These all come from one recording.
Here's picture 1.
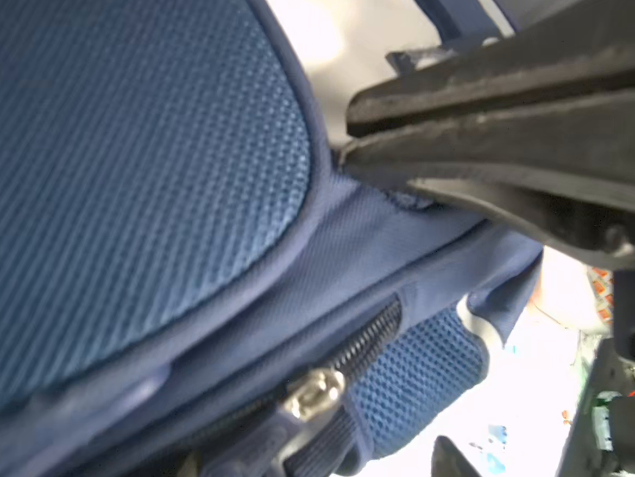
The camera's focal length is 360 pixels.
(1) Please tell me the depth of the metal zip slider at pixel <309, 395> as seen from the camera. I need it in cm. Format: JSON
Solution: {"value_cm": 8.1}
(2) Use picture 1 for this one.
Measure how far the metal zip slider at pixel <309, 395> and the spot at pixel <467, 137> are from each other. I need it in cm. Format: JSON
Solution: {"value_cm": 5.9}
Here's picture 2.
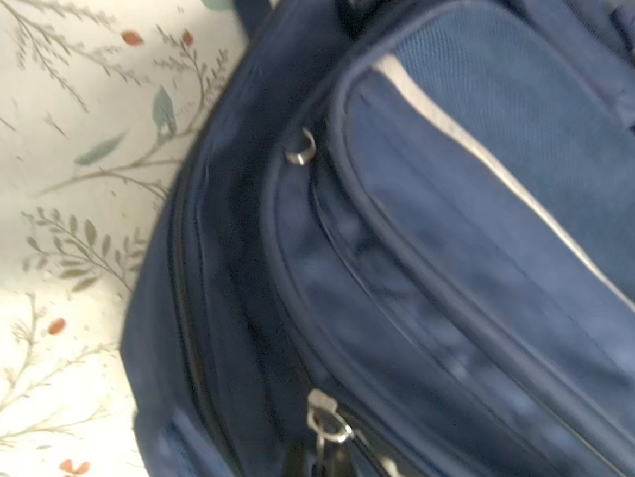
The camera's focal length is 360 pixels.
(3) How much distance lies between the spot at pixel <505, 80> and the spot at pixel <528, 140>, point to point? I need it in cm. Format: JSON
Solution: {"value_cm": 2.4}
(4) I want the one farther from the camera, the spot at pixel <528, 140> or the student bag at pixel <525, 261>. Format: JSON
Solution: {"value": "spot at pixel <528, 140>"}
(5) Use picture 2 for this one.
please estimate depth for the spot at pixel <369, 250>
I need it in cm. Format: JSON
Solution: {"value_cm": 10.4}
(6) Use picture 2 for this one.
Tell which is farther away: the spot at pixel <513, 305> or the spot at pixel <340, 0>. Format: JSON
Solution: {"value": "spot at pixel <340, 0>"}
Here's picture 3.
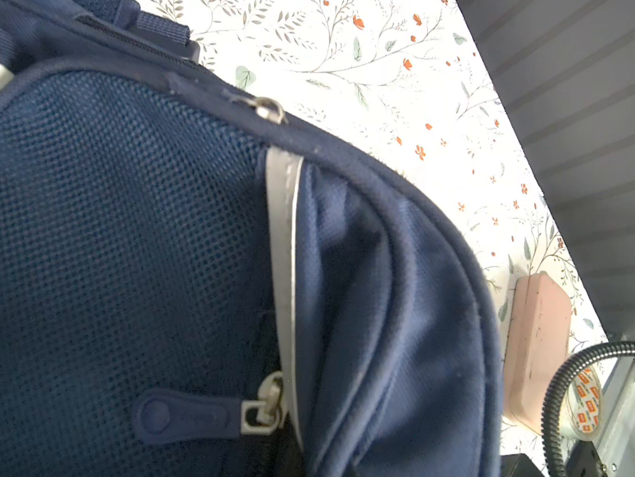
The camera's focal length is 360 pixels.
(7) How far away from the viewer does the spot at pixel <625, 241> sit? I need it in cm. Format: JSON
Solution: {"value_cm": 53.5}
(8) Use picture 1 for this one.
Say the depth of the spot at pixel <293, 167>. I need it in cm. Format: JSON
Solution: {"value_cm": 7.3}
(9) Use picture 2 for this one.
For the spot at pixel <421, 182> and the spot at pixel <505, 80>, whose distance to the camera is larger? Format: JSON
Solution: {"value": "spot at pixel <505, 80>"}
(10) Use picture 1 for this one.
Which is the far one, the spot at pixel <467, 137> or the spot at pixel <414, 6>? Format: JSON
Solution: {"value": "spot at pixel <414, 6>"}
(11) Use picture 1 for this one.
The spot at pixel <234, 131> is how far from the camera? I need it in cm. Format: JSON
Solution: {"value_cm": 7.1}
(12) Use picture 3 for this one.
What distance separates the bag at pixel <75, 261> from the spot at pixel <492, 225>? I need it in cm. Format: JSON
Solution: {"value_cm": 45.6}
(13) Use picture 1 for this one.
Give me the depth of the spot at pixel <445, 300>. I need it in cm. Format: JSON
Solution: {"value_cm": 11.2}
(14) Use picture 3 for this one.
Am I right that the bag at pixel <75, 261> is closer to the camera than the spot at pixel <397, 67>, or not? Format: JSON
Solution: {"value": true}
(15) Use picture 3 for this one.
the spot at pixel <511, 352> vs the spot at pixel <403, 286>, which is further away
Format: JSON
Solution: {"value": "spot at pixel <511, 352>"}
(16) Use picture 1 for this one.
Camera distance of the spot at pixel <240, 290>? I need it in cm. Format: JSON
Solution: {"value_cm": 6.4}
